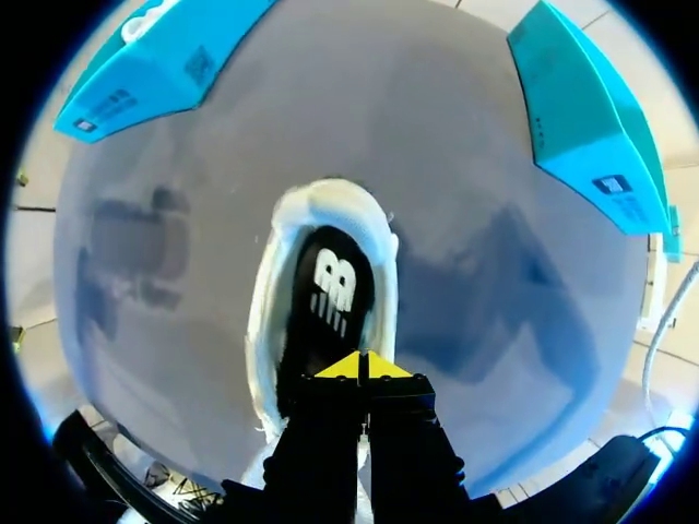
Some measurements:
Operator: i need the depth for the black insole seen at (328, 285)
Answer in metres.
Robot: 0.155
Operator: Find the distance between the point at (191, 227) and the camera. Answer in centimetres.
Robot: 17.8
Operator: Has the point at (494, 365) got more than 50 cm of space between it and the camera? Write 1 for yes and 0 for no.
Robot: 0
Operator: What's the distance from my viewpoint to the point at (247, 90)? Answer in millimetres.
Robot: 170
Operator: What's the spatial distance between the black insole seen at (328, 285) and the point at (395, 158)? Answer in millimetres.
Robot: 129
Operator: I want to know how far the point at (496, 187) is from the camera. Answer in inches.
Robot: 8.0
